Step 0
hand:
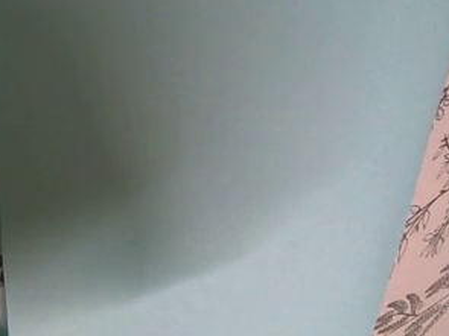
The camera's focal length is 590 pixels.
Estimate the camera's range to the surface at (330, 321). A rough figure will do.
16 centimeters
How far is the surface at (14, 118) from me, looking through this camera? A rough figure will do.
7 centimeters
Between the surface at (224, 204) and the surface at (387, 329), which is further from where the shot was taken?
the surface at (387, 329)
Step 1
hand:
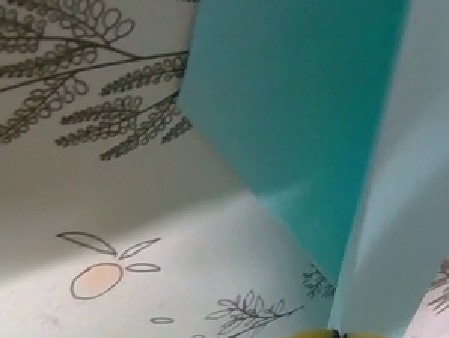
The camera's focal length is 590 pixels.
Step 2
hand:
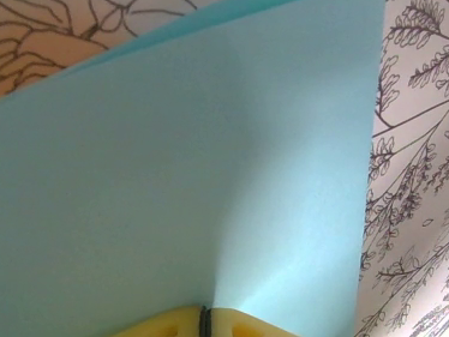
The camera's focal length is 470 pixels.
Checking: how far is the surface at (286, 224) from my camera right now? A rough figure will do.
9 centimeters
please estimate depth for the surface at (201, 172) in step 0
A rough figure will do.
10 centimeters
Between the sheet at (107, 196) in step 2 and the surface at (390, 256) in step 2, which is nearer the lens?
the sheet at (107, 196) in step 2
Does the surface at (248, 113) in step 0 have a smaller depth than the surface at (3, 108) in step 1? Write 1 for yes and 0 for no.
0
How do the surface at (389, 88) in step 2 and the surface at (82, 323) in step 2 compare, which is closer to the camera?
the surface at (82, 323) in step 2
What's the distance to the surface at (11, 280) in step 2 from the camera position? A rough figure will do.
6 centimeters
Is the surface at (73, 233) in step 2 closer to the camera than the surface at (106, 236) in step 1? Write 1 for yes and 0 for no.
1
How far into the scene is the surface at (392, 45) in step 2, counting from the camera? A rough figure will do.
9 centimeters
